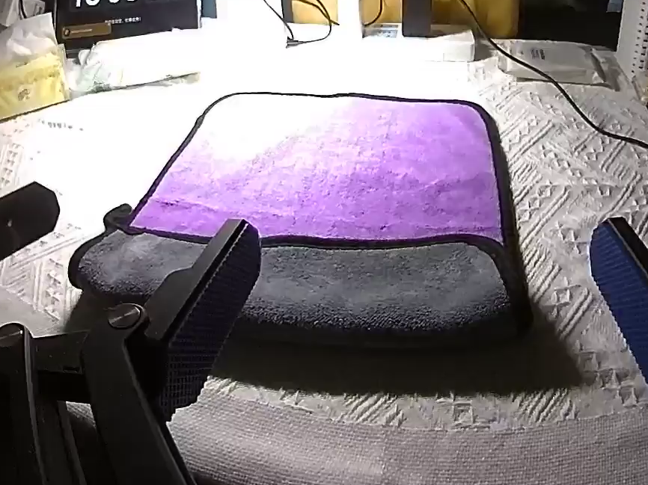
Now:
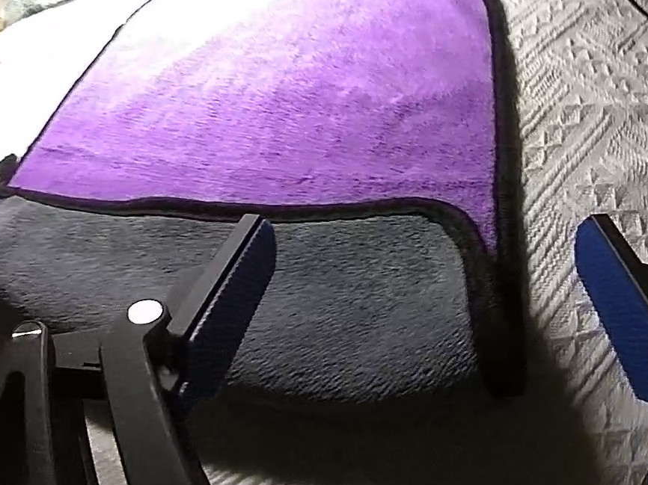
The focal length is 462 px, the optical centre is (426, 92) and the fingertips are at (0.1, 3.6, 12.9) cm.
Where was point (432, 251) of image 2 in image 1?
[473, 260]
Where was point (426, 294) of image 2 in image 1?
[474, 279]
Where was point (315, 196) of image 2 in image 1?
[393, 235]
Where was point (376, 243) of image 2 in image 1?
[438, 258]
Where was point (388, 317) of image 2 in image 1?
[453, 293]
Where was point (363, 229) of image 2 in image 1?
[429, 250]
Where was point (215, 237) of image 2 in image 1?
[333, 258]
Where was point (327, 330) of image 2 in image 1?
[419, 301]
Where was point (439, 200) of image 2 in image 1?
[472, 235]
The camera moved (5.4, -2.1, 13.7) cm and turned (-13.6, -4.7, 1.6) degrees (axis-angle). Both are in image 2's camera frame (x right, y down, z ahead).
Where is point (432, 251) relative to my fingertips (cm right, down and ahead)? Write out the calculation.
In image 1: (473, 260)
Lens distortion: small
With the camera's turn undone = (473, 260) rotated by (13.6, 4.7, -1.6) degrees = (511, 143)
Shift in y = 143 - 251 = -108 px
Pixels from centre = 143 - 92 = 51 px
Depth = (focal length * move down - pixels from centre * move ahead) / shift = (462 * (-2.1) - 51 * 13.7) / (-108) = (-970.2 - 698.7) / (-108) = -1668.9 / (-108) = 15.5 cm
Right of the camera ~ 0.2 cm
Down from the camera ~ 5.6 cm
From the fingertips = (right, down, depth) - fingertips = (0.2, 5.6, 15.5) - (0.1, 3.6, 12.9) = (0.1, 2.0, 2.6) cm
Is that point where the fingertips would close? no
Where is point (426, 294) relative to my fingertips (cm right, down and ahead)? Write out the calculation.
In image 1: (474, 279)
Lens distortion: significant, but it mostly cancels in the depth
With the camera's turn undone = (474, 279) rotated by (13.6, 4.7, -1.6) degrees = (512, 160)
Shift in y = 160 - 294 = -134 px
Pixels from centre = 160 - 92 = 68 px
Depth = (focal length * move down - pixels from centre * move ahead) / shift = (462 * (-2.1) - 68 * 13.7) / (-134) = (-970.2 - 931.6) / (-134) = -1901.8 / (-134) = 14.2 cm
Right of the camera ~ 0.0 cm
Down from the camera ~ 6.6 cm
From the fingertips = (right, down, depth) - fingertips = (0.0, 6.6, 14.2) - (0.1, 3.6, 12.9) = (-0.1, 3.0, 1.3) cm
Is that point where the fingertips would close? no
